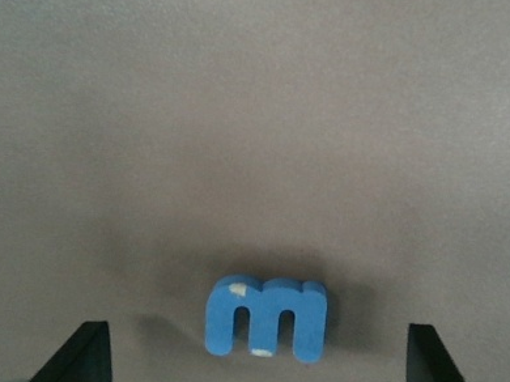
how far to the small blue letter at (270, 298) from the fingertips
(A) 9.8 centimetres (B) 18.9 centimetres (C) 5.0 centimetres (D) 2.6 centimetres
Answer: D
